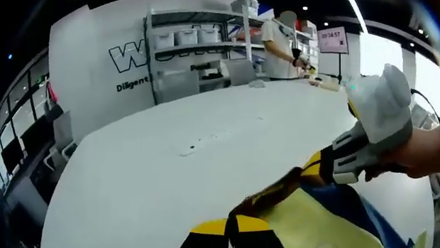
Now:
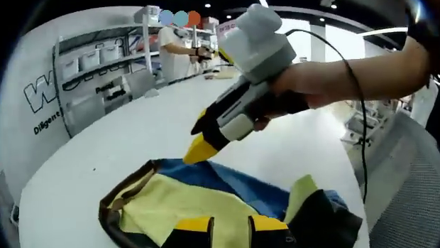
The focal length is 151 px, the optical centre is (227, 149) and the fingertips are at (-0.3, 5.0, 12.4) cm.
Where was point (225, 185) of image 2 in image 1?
[368, 225]
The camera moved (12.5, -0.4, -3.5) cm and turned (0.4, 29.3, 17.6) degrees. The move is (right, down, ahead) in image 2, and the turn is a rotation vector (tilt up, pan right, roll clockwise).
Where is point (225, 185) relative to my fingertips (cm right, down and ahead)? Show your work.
Match in image 1: (368, 225)
Lens distortion: too large to triangulate
Depth ~ 22.0 cm
Right of the camera = (x - centre x) * depth / focal length = (225 - 227) * 22.0 / 151 = -0.3 cm
Down from the camera = (y - centre y) * depth / focal length = (185 - 149) * 22.0 / 151 = 5.2 cm
From the fingertips = (right, down, depth) - fingertips = (-0.3, 5.2, 22.0) - (-0.3, 5.0, 12.4) = (0.0, 0.2, 9.6) cm
Between the fingers? no
